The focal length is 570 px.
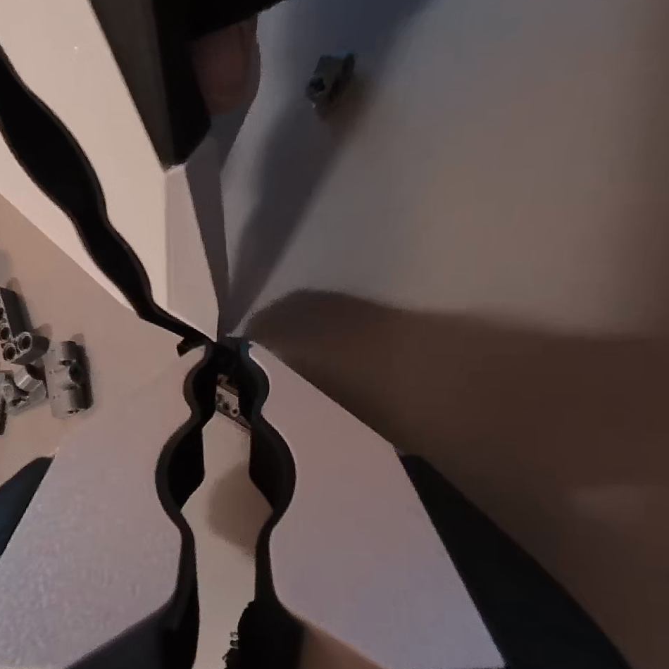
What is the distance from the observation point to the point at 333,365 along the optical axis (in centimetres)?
15.6

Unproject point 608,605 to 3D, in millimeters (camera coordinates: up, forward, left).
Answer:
(-59, 128, -57)

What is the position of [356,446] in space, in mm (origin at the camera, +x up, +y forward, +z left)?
(-20, 98, -3)

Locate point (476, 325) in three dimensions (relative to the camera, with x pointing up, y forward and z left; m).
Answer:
(0.001, 0.148, -0.032)

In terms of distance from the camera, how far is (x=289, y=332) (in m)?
0.162

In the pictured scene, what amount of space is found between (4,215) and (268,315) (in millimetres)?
121

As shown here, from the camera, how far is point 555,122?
0.153 metres

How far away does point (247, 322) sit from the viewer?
6.54 inches

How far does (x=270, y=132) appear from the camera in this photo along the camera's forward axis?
0.577ft

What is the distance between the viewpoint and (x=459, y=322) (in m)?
0.149

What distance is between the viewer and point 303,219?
0.549ft

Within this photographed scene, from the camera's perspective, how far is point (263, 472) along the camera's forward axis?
105mm

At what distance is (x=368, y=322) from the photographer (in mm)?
156
